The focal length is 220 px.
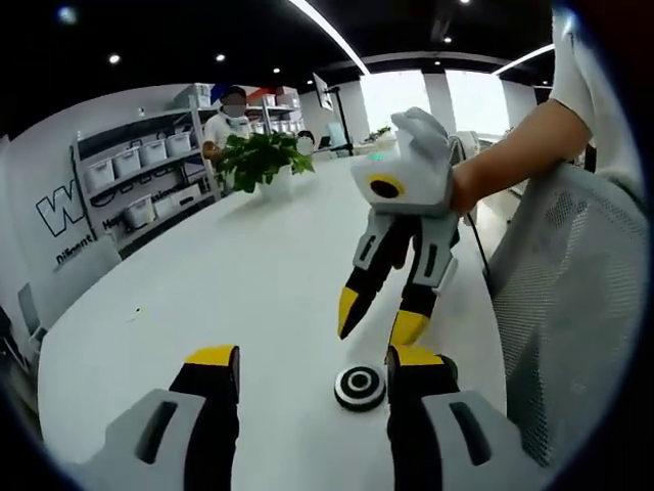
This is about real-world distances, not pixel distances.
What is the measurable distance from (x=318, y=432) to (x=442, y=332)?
0.16 metres

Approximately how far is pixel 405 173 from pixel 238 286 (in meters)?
0.31

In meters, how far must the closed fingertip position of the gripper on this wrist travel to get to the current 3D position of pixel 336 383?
0.07

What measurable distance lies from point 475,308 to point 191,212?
9.502 ft

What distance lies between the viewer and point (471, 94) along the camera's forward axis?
133.43 inches

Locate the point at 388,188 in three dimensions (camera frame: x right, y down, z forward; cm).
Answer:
(4.9, -4.6, 15.3)

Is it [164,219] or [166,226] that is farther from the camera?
[166,226]

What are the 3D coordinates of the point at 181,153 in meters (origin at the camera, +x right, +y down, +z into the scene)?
(-1.489, -1.010, 1.750)

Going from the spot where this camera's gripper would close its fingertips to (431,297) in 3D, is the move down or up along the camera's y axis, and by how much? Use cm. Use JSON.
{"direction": "up", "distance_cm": 2.3}

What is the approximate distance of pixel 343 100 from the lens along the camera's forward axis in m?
4.71

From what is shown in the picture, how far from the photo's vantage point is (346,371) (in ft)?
0.53

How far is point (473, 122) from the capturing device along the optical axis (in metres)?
3.75

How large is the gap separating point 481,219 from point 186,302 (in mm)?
2848

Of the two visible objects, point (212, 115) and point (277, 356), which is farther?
point (212, 115)

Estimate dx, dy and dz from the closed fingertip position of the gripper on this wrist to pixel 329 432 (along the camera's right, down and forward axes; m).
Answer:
(0.001, 0.088, 0.014)

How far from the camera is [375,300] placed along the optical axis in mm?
259

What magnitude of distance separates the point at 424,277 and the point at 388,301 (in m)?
0.11

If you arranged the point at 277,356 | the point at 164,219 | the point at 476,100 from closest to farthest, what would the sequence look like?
the point at 277,356, the point at 164,219, the point at 476,100

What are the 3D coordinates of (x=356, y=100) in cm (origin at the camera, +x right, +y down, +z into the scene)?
(84.4, -386.3, 459.5)

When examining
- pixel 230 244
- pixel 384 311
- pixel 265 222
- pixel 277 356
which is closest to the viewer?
pixel 277 356

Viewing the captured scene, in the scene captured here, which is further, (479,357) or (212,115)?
(212,115)

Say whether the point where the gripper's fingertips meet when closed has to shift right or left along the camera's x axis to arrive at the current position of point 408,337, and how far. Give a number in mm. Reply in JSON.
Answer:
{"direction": "right", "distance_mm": 61}

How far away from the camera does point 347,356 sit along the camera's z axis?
0.20 m

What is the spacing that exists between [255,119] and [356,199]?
3739mm

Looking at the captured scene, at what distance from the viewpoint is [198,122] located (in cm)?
185.4

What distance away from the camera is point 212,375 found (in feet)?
0.23

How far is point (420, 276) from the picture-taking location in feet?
0.52
